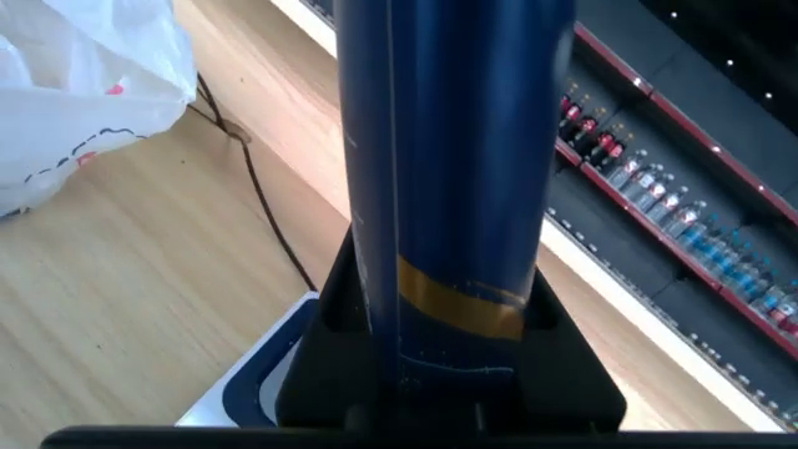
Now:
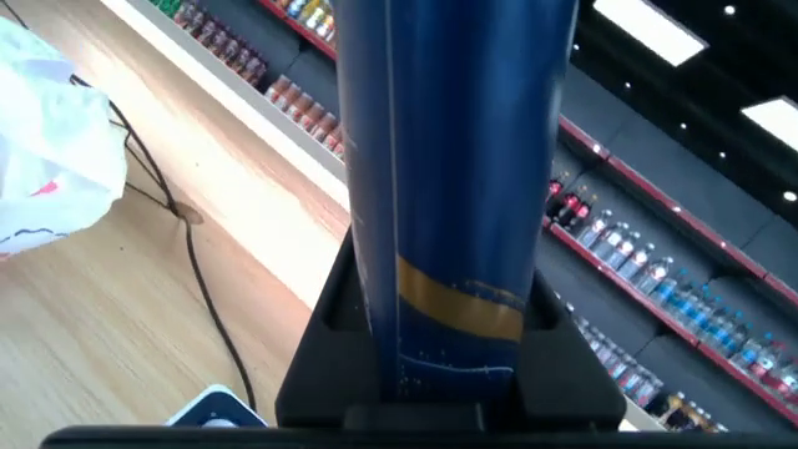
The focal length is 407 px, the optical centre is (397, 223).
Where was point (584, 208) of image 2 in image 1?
[617, 148]
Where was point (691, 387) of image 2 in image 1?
[706, 329]
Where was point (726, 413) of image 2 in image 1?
[737, 355]
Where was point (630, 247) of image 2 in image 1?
[662, 190]
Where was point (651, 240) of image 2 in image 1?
[685, 183]
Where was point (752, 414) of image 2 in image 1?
[762, 356]
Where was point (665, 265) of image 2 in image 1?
[696, 208]
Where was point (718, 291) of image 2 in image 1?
[748, 237]
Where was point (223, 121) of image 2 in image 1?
[271, 32]
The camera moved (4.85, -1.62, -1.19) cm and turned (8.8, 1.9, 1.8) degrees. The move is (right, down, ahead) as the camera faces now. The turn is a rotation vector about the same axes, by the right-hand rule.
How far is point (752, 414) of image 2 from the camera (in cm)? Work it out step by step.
Same point in image 1: (762, 356)
Lens distortion: small
Corrected for the turn = (762, 356) rotated by (-8.8, -1.9, -1.8) degrees = (765, 412)
Shift in x = 765 - 752 = 13 px
Pixels from centre = 765 - 397 = 368 px
Depth = (focal length × move right - pixels from centre × move ahead) / shift = (407 × 4.85 - 368 × (-1.19)) / 13 = (1973.95 - (-437.92)) / 13 = 2411.87 / 13 = 185.5 cm
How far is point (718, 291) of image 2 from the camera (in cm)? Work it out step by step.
Same point in image 1: (748, 237)
Lens distortion: small
Corrected for the turn = (748, 237) rotated by (-8.8, -1.9, -1.8) degrees = (731, 288)
Shift in x = 731 - 718 = 13 px
Pixels from centre = 731 - 397 = 334 px
Depth = (focal length × move right - pixels from centre × move ahead) / shift = (407 × 4.85 - 334 × (-1.19)) / 13 = (1973.95 - (-397.46)) / 13 = 2371.41 / 13 = 182.4 cm
